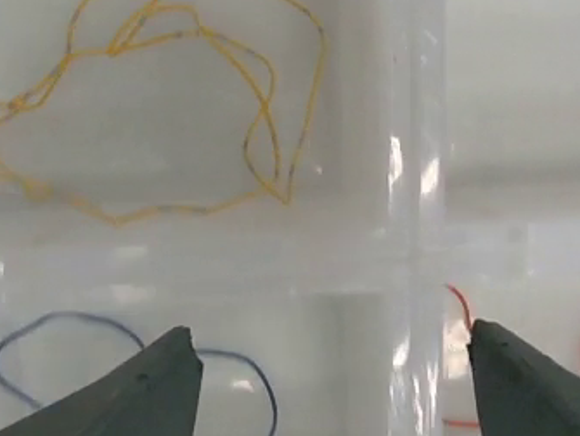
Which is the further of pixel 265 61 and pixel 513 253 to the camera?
pixel 265 61

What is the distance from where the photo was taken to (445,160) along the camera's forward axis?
8.79 inches

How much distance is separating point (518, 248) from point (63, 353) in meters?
0.195

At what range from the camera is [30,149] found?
28.2 cm

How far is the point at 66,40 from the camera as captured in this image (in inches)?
10.91

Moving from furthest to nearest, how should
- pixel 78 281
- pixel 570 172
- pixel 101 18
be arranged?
pixel 570 172 > pixel 101 18 > pixel 78 281

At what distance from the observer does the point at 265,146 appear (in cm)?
28.8

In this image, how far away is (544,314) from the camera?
311 mm

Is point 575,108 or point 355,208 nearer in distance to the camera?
point 355,208

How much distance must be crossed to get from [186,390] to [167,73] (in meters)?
0.172

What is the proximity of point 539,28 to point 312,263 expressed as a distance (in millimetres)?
155

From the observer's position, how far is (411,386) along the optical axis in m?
0.234

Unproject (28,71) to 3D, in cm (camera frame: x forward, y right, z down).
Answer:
(27.8, -10.3, -5.7)

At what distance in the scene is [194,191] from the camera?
0.289m

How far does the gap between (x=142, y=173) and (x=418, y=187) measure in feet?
0.399

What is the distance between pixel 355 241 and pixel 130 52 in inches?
4.94

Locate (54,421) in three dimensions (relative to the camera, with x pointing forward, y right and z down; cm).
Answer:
(9.4, -3.2, 2.8)

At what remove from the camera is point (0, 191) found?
283mm

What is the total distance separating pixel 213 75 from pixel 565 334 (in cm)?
20.1

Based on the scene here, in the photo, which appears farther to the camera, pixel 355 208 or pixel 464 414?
pixel 464 414

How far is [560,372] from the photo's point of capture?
0.106m

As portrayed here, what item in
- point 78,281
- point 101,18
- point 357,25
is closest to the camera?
point 78,281

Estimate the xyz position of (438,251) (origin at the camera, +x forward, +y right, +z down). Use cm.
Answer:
(22.7, 5.1, 1.2)
